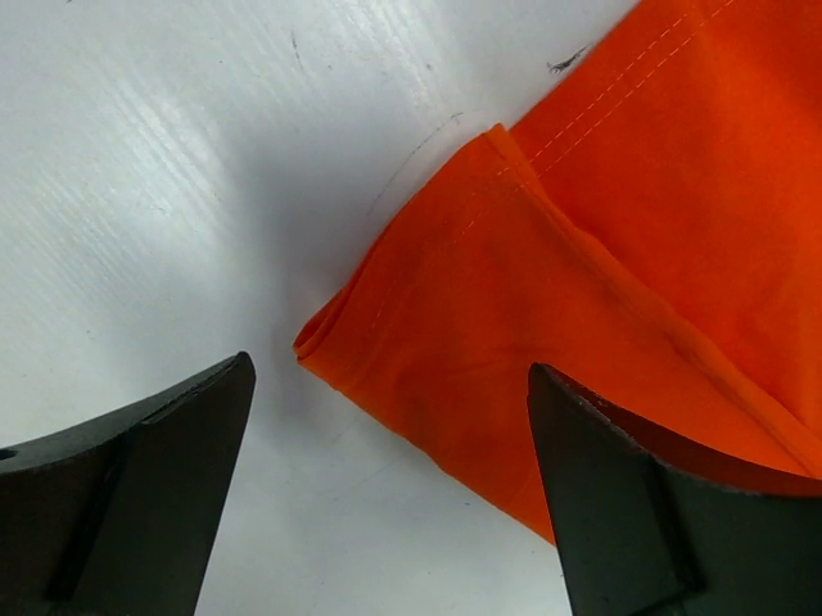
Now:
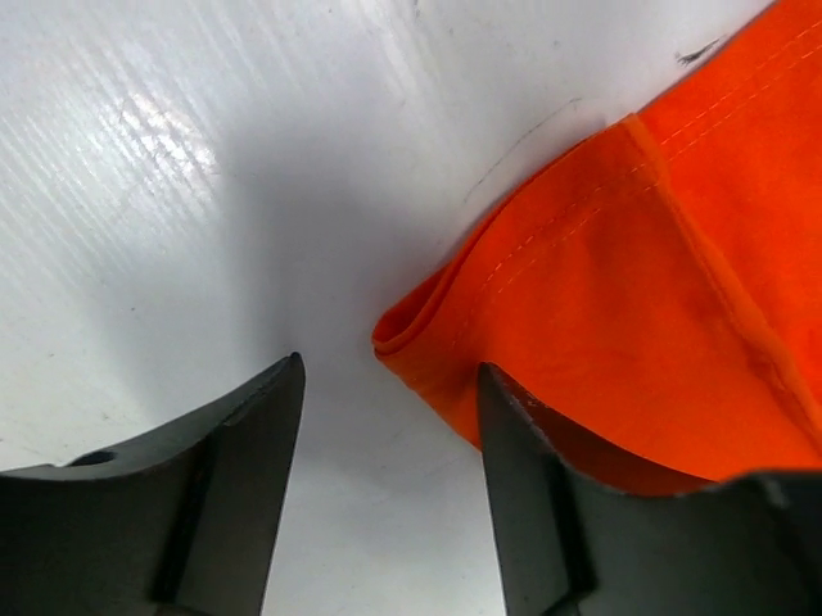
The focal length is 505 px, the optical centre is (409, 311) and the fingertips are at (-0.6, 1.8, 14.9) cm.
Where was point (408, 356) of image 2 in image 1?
[319, 357]
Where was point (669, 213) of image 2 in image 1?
[540, 211]
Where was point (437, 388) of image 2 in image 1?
[358, 387]
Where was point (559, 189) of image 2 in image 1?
[440, 198]
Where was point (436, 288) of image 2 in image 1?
[340, 296]
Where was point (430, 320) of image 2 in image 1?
[333, 326]
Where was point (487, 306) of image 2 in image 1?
[395, 309]
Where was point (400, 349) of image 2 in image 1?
[311, 353]
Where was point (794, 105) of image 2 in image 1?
[672, 99]
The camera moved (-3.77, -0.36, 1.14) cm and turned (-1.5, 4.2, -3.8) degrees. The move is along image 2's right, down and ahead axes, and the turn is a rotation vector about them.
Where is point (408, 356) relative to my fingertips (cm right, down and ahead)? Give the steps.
Same point in image 1: (319, 357)
Lens distortion: small
With the camera's turn undone = (319, 357) rotated by (1.5, -4.2, 3.8) degrees = (278, 337)
Shift in x = 278 - 408 = -130 px
Pixels from centre = 278 - 409 = -131 px
Depth = (focal length × move right - pixels from centre × move ahead) / shift = (505 × (-3.77) - (-131) × 1.14) / (-130) = (-1903.85 - (-149.34)) / (-130) = -1754.51 / (-130) = 13.5 cm
Right of the camera = (x - centre x) × depth / focal length = (408 - 409) × 13.5 / 505 = 0.0 cm
Down from the camera = (y - centre y) × depth / focal length = (356 - 311) × 13.5 / 505 = 1.2 cm
From the fingertips = (right, down, depth) - fingertips = (0.0, 1.2, 13.5) - (-0.6, 1.8, 14.9) = (0.6, -0.6, -1.4) cm
Would the fingertips close on that exact spot? maybe
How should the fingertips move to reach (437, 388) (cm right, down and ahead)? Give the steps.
Same point in image 1: (358, 387)
Lens distortion: small
With the camera's turn undone = (358, 387) rotated by (1.5, -4.2, 3.8) degrees = (316, 369)
Shift in x = 316 - 437 = -121 px
Pixels from centre = 316 - 409 = -93 px
Depth = (focal length × move right - pixels from centre × move ahead) / shift = (505 × (-3.77) - (-93) × 1.14) / (-121) = (-1903.85 - (-106.02)) / (-121) = -1797.83 / (-121) = 14.9 cm
Right of the camera = (x - centre x) × depth / focal length = (437 - 409) × 14.9 / 505 = 0.8 cm
Down from the camera = (y - centre y) × depth / focal length = (388 - 311) × 14.9 / 505 = 2.3 cm
From the fingertips = (right, down, depth) - fingertips = (0.8, 2.3, 14.9) - (-0.6, 1.8, 14.9) = (1.4, 0.5, 0.0) cm
Would the fingertips close on that exact spot? yes
